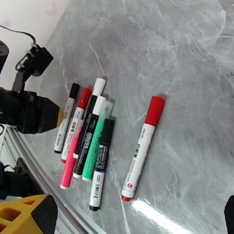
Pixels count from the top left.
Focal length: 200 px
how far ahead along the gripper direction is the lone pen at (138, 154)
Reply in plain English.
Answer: Ignoring sideways offset, the lone pen at (138, 154) is ahead of the fingertips along the approach axis by 0.143 metres.
